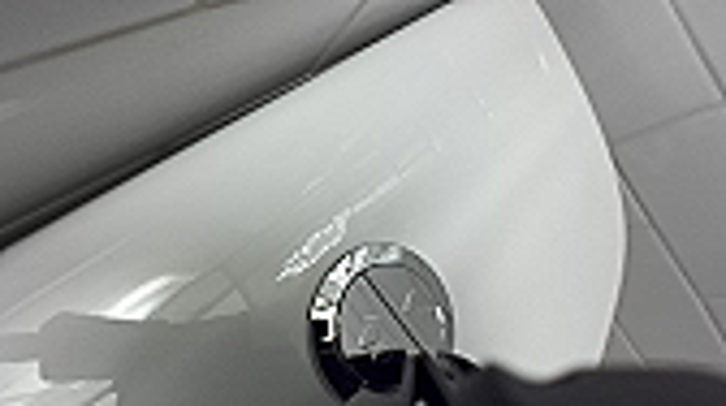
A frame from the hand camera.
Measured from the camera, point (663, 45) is 0.250m away.
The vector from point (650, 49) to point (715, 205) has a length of 0.124m.
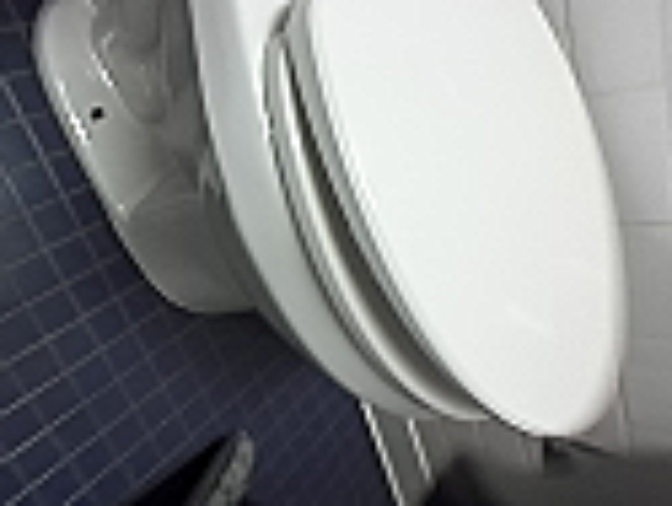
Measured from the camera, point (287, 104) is 0.324m away.
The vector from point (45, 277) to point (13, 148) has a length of 0.165m.
